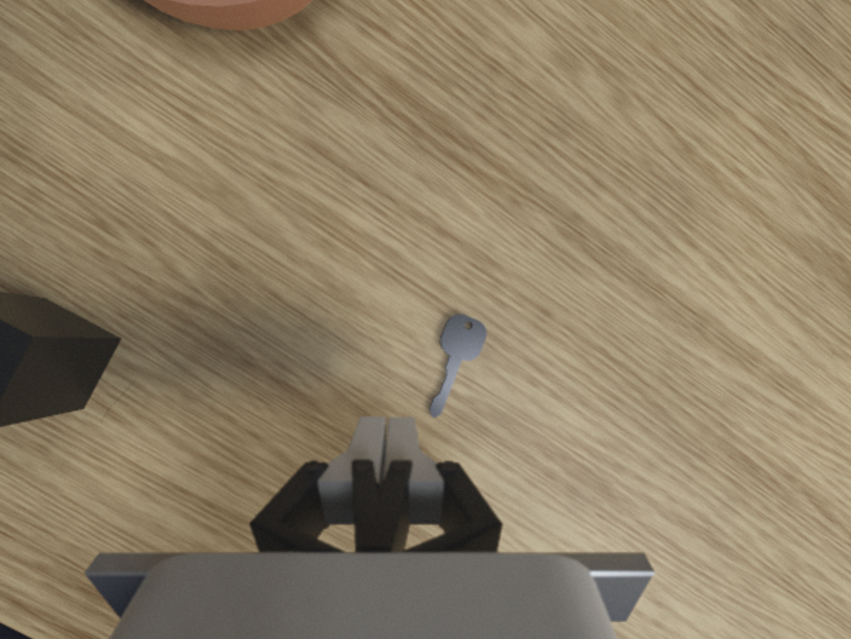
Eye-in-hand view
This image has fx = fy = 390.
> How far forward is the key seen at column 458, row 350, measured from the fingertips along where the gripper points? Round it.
Still 0.06 m.
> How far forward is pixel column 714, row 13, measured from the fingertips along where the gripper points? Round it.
Still 0.15 m.
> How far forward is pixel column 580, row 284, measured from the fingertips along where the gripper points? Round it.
Still 0.08 m.
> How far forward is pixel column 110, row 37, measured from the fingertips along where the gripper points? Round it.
Still 0.11 m.
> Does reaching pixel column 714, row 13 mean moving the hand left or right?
I'm going with right.
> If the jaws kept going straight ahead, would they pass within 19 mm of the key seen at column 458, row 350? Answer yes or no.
no
